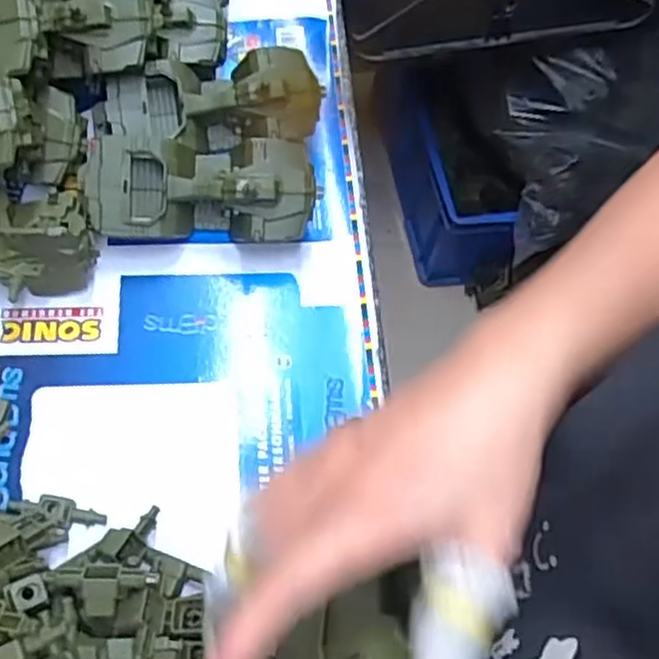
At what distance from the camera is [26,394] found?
0.519m

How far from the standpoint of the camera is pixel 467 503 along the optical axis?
239 mm

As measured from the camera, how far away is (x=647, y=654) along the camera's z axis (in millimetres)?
195

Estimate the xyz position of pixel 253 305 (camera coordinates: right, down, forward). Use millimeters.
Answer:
(-62, -20, 582)

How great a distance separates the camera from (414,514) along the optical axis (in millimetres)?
238

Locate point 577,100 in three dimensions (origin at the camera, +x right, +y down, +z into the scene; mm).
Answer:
(362, -339, 1103)

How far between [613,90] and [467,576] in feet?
3.397

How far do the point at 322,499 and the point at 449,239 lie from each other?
117.7 cm

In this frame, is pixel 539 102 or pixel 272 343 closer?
pixel 272 343

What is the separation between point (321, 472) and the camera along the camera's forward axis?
259 millimetres

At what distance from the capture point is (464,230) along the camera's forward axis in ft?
4.177

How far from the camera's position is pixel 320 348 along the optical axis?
569 mm

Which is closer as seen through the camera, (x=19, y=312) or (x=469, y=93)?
(x=19, y=312)

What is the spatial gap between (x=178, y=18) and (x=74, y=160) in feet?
0.504

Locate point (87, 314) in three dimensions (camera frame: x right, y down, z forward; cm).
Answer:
(-19.2, -1.2, 55.6)

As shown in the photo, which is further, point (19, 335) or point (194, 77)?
point (194, 77)

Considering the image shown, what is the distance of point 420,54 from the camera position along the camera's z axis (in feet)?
3.343

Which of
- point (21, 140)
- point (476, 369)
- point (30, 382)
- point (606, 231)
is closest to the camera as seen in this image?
point (476, 369)

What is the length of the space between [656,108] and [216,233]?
80.8cm

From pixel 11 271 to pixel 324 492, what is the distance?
1.178 ft

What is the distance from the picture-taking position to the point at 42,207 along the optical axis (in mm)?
518

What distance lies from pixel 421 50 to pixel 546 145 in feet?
0.842

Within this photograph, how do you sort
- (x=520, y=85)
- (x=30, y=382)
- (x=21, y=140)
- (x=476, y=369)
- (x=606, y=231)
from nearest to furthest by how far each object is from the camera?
1. (x=476, y=369)
2. (x=606, y=231)
3. (x=21, y=140)
4. (x=30, y=382)
5. (x=520, y=85)
